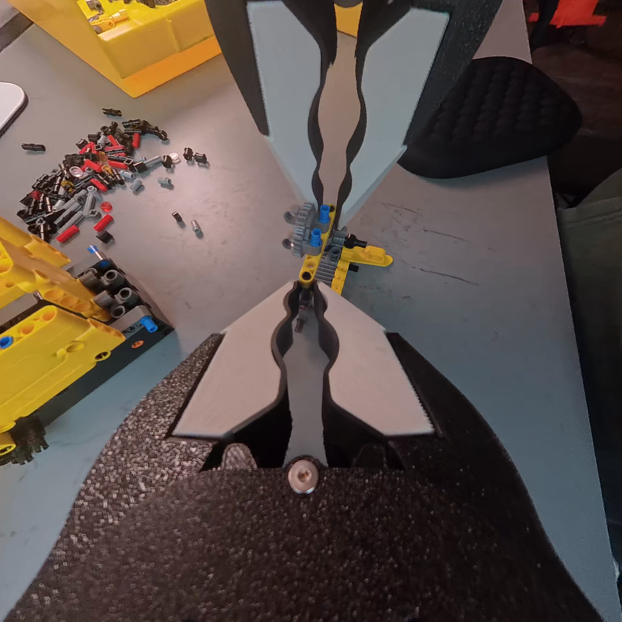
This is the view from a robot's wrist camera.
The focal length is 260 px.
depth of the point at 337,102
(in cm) 27 cm.
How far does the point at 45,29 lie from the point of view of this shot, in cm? 30 cm.
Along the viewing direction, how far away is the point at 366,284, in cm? 19 cm.
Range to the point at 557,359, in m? 0.17 m.
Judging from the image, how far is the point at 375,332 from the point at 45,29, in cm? 51 cm.
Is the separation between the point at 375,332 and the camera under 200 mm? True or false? True.
